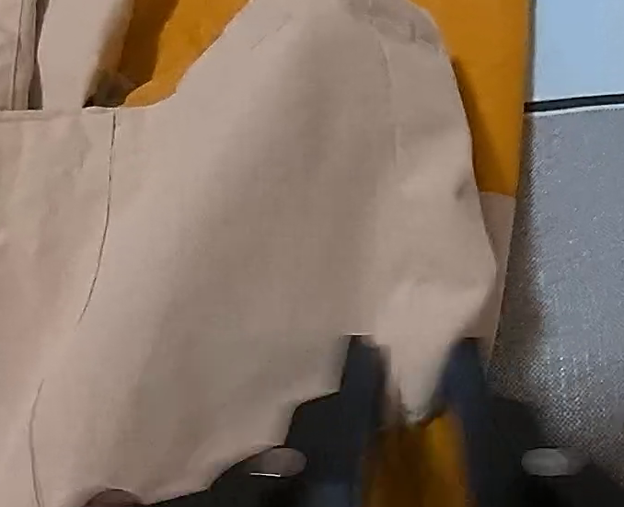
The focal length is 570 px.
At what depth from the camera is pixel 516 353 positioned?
16.6 cm

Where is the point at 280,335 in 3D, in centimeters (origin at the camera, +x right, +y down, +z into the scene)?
(-0.7, 1.8, 12.6)

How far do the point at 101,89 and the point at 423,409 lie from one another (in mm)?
201

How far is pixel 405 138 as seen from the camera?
5.56 inches

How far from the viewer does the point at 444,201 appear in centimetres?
13.5

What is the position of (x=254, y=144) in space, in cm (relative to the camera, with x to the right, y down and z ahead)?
(-1.4, -2.6, 13.3)

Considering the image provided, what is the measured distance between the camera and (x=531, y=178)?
183 millimetres

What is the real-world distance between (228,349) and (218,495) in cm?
5.1

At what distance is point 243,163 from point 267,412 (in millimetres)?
57

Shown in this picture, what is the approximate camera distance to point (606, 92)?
0.186 metres

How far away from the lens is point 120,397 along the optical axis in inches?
4.83

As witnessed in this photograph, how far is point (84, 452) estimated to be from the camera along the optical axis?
121 mm

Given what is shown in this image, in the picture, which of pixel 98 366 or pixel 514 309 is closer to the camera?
pixel 98 366

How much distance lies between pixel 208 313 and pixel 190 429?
0.027 metres

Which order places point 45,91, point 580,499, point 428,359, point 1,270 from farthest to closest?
point 45,91
point 1,270
point 428,359
point 580,499

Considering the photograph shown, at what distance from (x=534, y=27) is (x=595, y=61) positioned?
3.0 cm

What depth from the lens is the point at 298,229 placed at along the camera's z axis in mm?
131

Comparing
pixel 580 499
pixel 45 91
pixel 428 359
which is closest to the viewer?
pixel 580 499

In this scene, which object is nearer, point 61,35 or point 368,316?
point 368,316

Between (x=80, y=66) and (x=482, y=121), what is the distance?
7.15 inches

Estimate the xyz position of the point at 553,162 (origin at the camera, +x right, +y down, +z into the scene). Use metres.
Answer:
(0.083, -0.031, 0.183)

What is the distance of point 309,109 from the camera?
0.446 ft

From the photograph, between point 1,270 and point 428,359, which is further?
point 1,270
